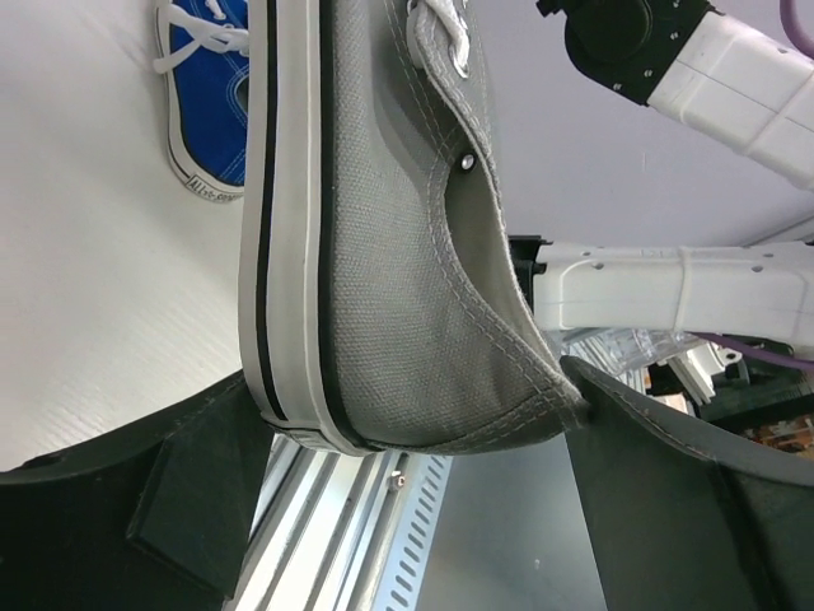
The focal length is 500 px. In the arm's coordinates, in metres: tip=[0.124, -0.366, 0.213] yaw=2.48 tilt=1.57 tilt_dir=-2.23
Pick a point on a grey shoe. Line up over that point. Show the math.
Grey shoe: pixel (388, 331)
Spot straight below the gripper: (145, 513)
Error right in the image: about -0.029 m, ignoring height (the point only appears right of the landing spot because of the viewpoint)
Error up in the image: about -0.013 m, ignoring height (the point only appears above the landing spot because of the viewpoint)
Image right, in the arm's axes = (cos(yaw), sin(yaw)) = (cos(2.48), sin(2.48)) = (-0.789, 0.614)
Image up, in the arm's axes = (-sin(yaw), cos(yaw)) = (-0.614, -0.789)
Move = error right * image right + error up * image up = -0.029 * (-0.789, 0.614) + (-0.013) * (-0.614, -0.789) = (0.031, -0.008) m
Target = tip + move = (0.124, -0.366) + (0.031, -0.008) = (0.155, -0.374) m
Length of the move = sqrt(0.031^2 + (-0.008)^2) = 0.032 m
Lined up before moving (within 0.02 m)? 0.032 >= 0.02, so no
